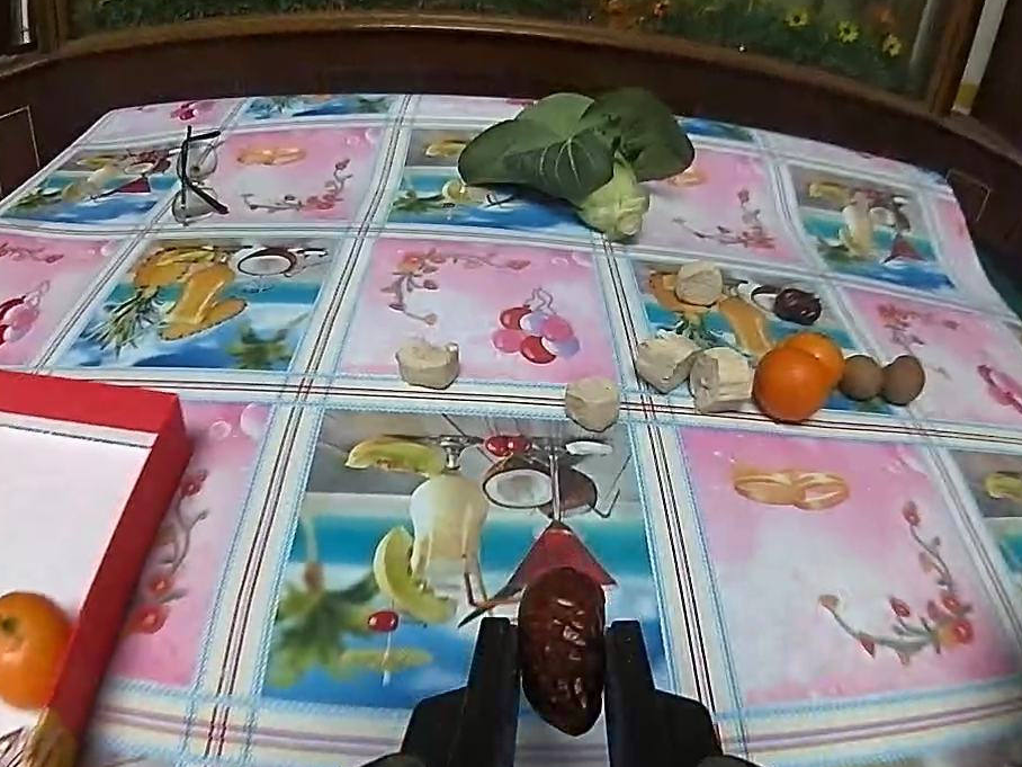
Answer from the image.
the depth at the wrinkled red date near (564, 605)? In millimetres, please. 117 millimetres.
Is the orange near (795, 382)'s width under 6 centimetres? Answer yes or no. Yes.
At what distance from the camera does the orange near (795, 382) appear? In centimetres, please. 27.4 centimetres.
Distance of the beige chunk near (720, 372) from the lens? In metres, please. 0.272 metres.
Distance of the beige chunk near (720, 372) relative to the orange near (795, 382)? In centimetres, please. 3.3 centimetres.
